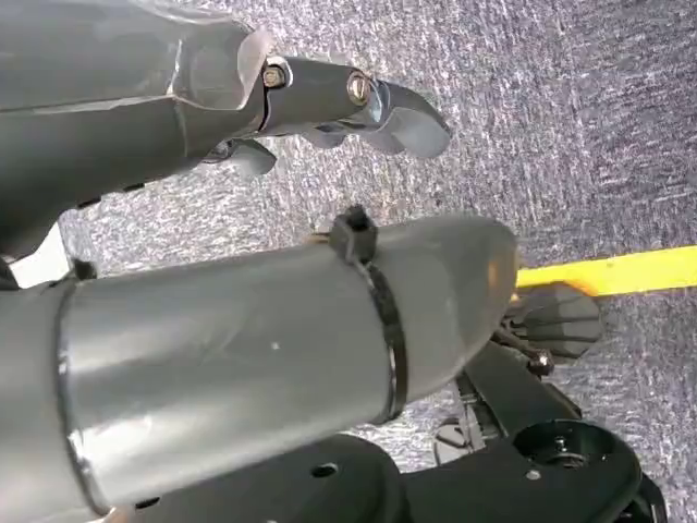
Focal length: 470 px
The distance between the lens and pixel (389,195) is 0.662 metres.
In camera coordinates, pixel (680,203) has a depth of 0.508 metres.
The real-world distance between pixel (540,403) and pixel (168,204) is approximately 0.755 metres.
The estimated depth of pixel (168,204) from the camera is 0.865 metres.
